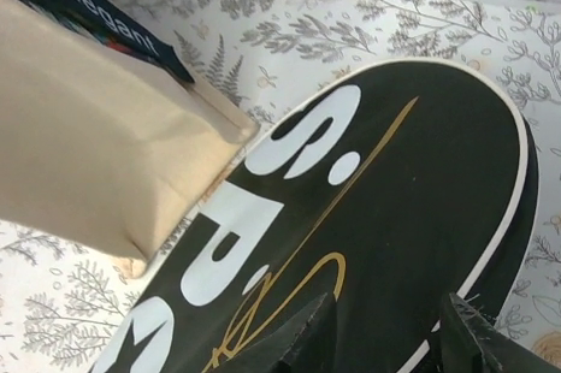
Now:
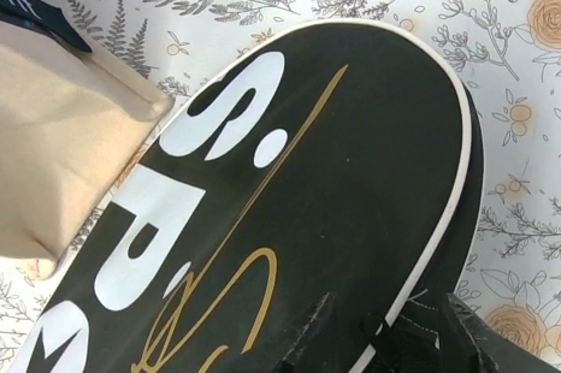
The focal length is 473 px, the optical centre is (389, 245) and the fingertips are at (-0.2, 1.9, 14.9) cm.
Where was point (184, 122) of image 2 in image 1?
[268, 145]
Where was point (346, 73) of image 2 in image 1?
[416, 104]
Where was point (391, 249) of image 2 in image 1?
[449, 258]
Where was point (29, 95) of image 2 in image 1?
[144, 117]
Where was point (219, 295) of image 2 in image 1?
[292, 292]
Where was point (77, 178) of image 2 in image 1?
[172, 191]
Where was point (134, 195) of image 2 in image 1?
[219, 207]
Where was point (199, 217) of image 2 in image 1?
[277, 226]
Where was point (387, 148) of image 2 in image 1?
[452, 173]
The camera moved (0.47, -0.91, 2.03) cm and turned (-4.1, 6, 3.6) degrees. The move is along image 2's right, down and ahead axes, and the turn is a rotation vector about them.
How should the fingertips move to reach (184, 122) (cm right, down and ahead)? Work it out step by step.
Same point in image 1: (268, 145)
Lens distortion: small, but the shift is too small to rely on once the turn is undone
Depth ≈ 27.6 cm
Right of the camera ≈ -12.1 cm
Down from the camera ≈ -7.3 cm
From the fingertips = (right, down, depth) - fingertips = (-12.1, -7.3, 27.6) - (-0.2, 1.9, 14.9) = (-11.9, -9.2, 12.7) cm
Would closing now pinch that exact spot? no
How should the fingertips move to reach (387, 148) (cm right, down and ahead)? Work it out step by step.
Same point in image 1: (452, 173)
Lens distortion: small
Without the rotation = (452, 173) rotated by (4.1, -6, -3.6) degrees = (397, 136)
Shift in y = 136 - 148 = -12 px
Pixels from centre = 136 - 245 = -109 px
Depth = (focal length · move down - pixels from centre · move ahead) / shift = (473 · (-0.91) - (-109) · 2.03) / (-12) = (-430.43 - (-221.27)) / (-12) = -209.16 / (-12) = 17.4 cm
Right of the camera = (x - centre x) · depth / focal length = (387 - 389) · 17.4 / 473 = -0.1 cm
Down from the camera = (y - centre y) · depth / focal length = (148 - 245) · 17.4 / 473 = -3.6 cm
From the fingertips = (right, down, depth) - fingertips = (-0.1, -3.6, 17.4) - (-0.2, 1.9, 14.9) = (0.1, -5.5, 2.5) cm
Would closing now pinch that exact spot? no
